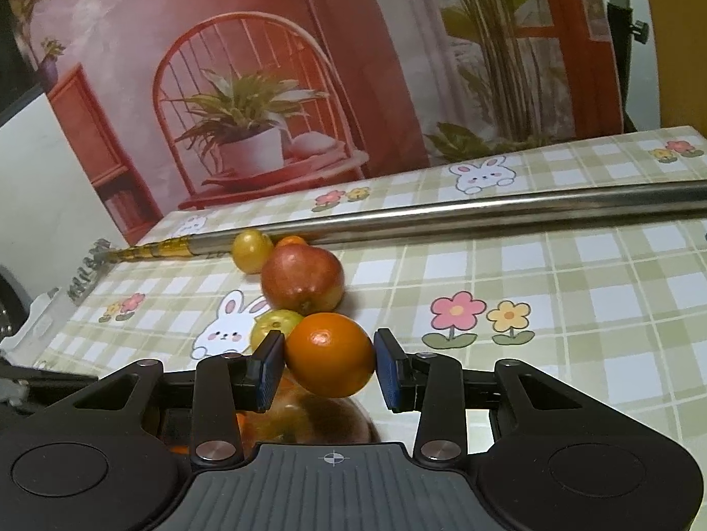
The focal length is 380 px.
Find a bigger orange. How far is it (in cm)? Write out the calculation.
Location: (330, 354)
Opposite edges: (300, 385), (360, 326)
Size in the image = sqrt((360 - 300)^2 + (385 - 326)^2) = 84 px
Real size: about 3.0 cm
Depth = focal length * real size / size in the image = 380 * 3.0 / 84 = 13.6 cm
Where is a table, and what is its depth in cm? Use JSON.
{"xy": [603, 300], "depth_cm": 21.3}
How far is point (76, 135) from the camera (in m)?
0.809
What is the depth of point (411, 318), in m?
0.280
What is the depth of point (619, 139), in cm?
36.7
